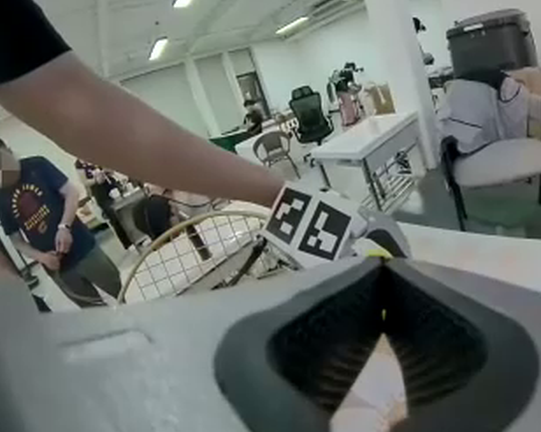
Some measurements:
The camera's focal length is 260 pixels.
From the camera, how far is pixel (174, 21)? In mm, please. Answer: Relative to the camera, pixel (174, 21) sits at a depth of 3762 millimeters.
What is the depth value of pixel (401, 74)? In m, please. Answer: The distance between the lens and pixel (401, 74) is 1.492 meters.
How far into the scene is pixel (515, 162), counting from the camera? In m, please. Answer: The camera is separated from pixel (515, 162) by 0.672 meters.
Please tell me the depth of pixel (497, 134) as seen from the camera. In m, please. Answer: The distance between the lens and pixel (497, 134) is 0.879 meters.
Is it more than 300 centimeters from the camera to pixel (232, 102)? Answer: yep
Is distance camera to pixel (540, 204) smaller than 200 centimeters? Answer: yep
